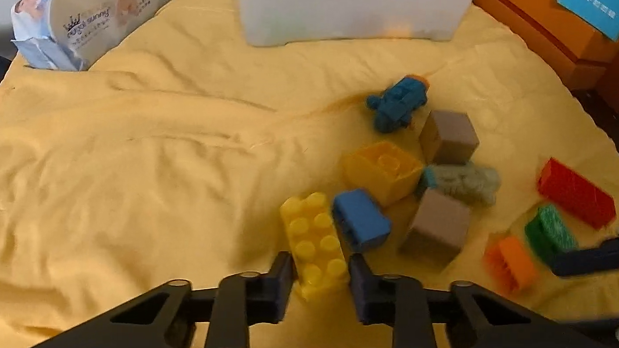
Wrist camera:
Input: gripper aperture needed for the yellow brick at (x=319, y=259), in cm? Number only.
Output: 2.2
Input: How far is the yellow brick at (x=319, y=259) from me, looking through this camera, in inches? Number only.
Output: 5.6
